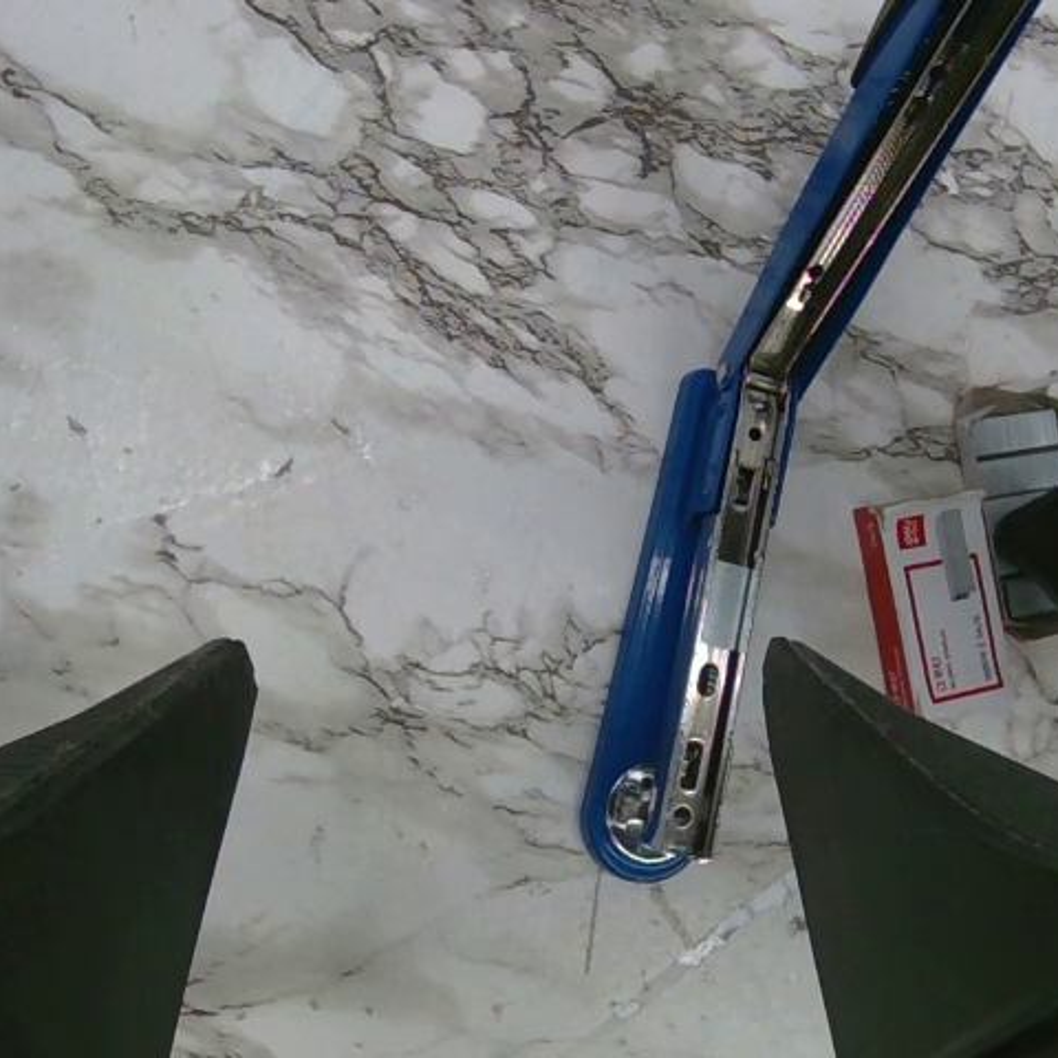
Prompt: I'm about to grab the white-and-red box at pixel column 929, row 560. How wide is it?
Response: 4.0 cm

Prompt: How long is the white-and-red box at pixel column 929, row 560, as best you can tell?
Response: 6.6 cm

